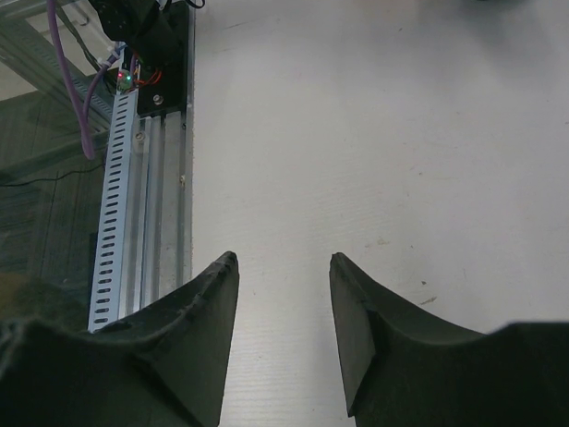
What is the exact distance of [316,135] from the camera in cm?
40.9

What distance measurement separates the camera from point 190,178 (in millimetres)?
432

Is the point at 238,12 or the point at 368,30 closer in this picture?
the point at 368,30

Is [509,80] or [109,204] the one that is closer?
[509,80]

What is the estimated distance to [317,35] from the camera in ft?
1.52

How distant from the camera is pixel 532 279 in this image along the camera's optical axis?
30.4 cm

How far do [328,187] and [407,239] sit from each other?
9.8 centimetres

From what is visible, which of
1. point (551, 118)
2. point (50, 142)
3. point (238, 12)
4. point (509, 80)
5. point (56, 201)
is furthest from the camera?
point (56, 201)

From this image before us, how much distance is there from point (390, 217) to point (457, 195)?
0.221 feet

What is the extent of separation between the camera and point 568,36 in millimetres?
375

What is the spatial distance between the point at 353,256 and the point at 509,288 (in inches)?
5.40

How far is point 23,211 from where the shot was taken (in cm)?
132.7

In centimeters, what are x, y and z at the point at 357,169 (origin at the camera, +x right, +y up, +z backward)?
(7.8, 4.6, -38.2)

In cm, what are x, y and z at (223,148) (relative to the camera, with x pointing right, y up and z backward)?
(-7.4, 7.8, -43.5)

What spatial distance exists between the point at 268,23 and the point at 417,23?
0.20 m

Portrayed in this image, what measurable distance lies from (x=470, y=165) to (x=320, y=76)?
204 mm

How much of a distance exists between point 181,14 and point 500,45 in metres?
0.43

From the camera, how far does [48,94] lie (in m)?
1.00

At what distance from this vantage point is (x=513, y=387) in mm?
36

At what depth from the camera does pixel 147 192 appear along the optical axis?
0.44 meters

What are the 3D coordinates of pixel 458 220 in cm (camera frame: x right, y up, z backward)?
(16.5, -0.7, -33.7)

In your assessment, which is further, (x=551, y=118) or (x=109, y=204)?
(x=109, y=204)

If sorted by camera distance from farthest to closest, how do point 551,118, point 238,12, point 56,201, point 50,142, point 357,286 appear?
point 56,201
point 50,142
point 238,12
point 551,118
point 357,286
